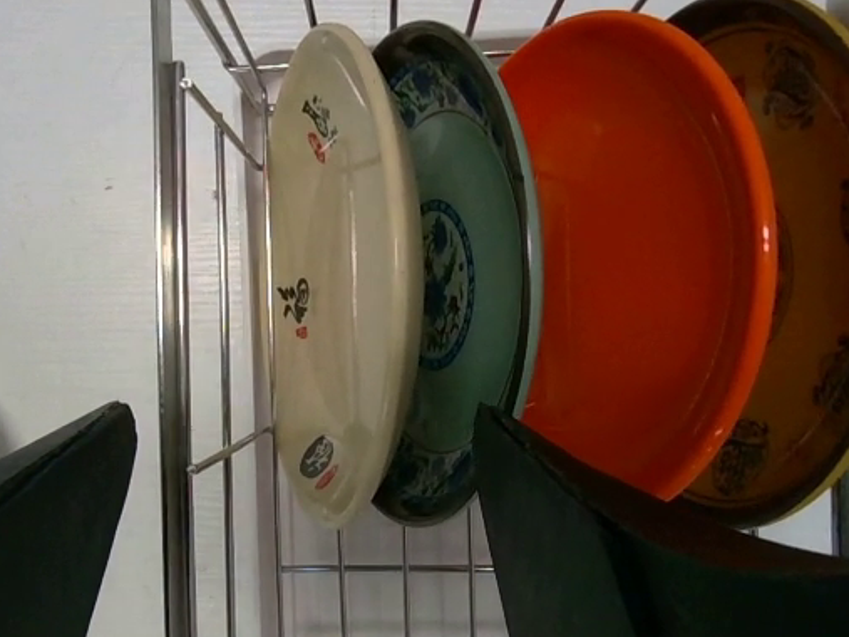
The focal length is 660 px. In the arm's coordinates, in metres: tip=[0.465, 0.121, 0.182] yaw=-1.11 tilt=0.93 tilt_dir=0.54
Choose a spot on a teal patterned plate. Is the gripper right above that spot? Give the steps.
Teal patterned plate: at (469, 153)
Going straight down, the gripper lands at: (332, 407)
Error right in the picture: about 0.041 m
Error up in the picture: about 0.071 m
Picture right, in the arm's axes = (cos(yaw), sin(yaw)) = (cos(-1.11), sin(-1.11)) = (0.445, -0.896)
Picture up, in the arm's axes = (-sin(yaw), cos(yaw)) = (0.896, 0.445)
Move = error right * picture right + error up * picture up = 0.041 * (0.445, -0.896) + 0.071 * (0.896, 0.445) = (0.082, -0.005) m
Target = tip + move = (0.465, 0.121) + (0.082, -0.005) = (0.547, 0.116) m
Distance to move = sqrt(0.082^2 + (-0.005)^2) = 0.082 m
Lined up (within 0.02 m)? 0.082 >= 0.02, so no
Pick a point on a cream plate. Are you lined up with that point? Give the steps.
Cream plate: at (347, 237)
Going straight down, the gripper lands at: (332, 407)
Error right in the picture: about 0.006 m
Error up in the picture: about 0.053 m
Picture right, in the arm's axes = (cos(yaw), sin(yaw)) = (cos(-1.11), sin(-1.11)) = (0.445, -0.896)
Picture up, in the arm's axes = (-sin(yaw), cos(yaw)) = (0.896, 0.445)
Move = error right * picture right + error up * picture up = 0.006 * (0.445, -0.896) + 0.053 * (0.896, 0.445) = (0.050, 0.018) m
Target = tip + move = (0.465, 0.121) + (0.050, 0.018) = (0.515, 0.139) m
Distance to move = sqrt(0.050^2 + 0.018^2) = 0.053 m
Lined up (within 0.02 m)? 0.053 >= 0.02, so no
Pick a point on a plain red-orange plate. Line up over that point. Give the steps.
Plain red-orange plate: at (655, 191)
Going straight down, the gripper lands at: (332, 407)
Error right in the picture: about 0.087 m
Error up in the picture: about 0.058 m
Picture right, in the arm's axes = (cos(yaw), sin(yaw)) = (cos(-1.11), sin(-1.11)) = (0.445, -0.896)
Picture up, in the arm's axes = (-sin(yaw), cos(yaw)) = (0.896, 0.445)
Move = error right * picture right + error up * picture up = 0.087 * (0.445, -0.896) + 0.058 * (0.896, 0.445) = (0.091, -0.052) m
Target = tip + move = (0.465, 0.121) + (0.091, -0.052) = (0.556, 0.069) m
Distance to move = sqrt(0.091^2 + (-0.052)^2) = 0.105 m
Lined up before moving (within 0.02 m)? 0.105 >= 0.02, so no
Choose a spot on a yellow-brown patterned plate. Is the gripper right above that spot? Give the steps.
Yellow-brown patterned plate: at (796, 66)
Going straight down, the gripper lands at: (332, 407)
Error right in the picture: about 0.114 m
Error up in the picture: about 0.084 m
Picture right, in the arm's axes = (cos(yaw), sin(yaw)) = (cos(-1.11), sin(-1.11)) = (0.445, -0.896)
Picture up, in the arm's axes = (-sin(yaw), cos(yaw)) = (0.896, 0.445)
Move = error right * picture right + error up * picture up = 0.114 * (0.445, -0.896) + 0.084 * (0.896, 0.445) = (0.126, -0.065) m
Target = tip + move = (0.465, 0.121) + (0.126, -0.065) = (0.591, 0.056) m
Distance to move = sqrt(0.126^2 + (-0.065)^2) = 0.142 m
Lined up (within 0.02 m)? 0.142 >= 0.02, so no
